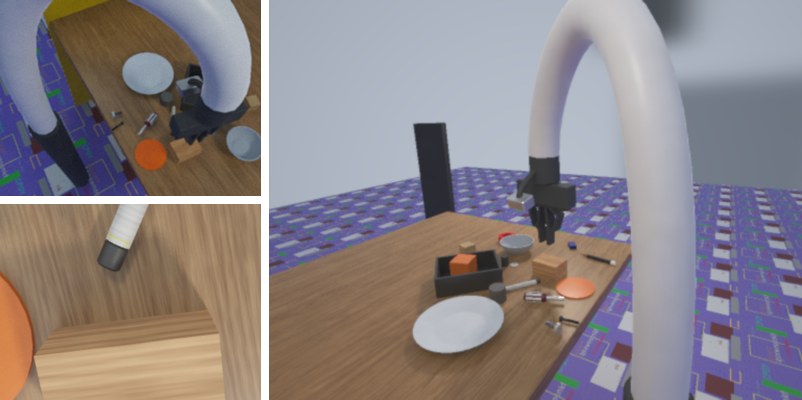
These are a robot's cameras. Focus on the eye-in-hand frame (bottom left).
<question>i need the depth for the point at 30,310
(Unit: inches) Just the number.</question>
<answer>7.7</answer>
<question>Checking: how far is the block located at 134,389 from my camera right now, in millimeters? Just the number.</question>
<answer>163</answer>
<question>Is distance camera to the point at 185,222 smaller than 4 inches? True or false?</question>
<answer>False</answer>
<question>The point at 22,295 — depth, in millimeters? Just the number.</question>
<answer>194</answer>
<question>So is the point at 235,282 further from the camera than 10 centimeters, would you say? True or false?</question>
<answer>True</answer>
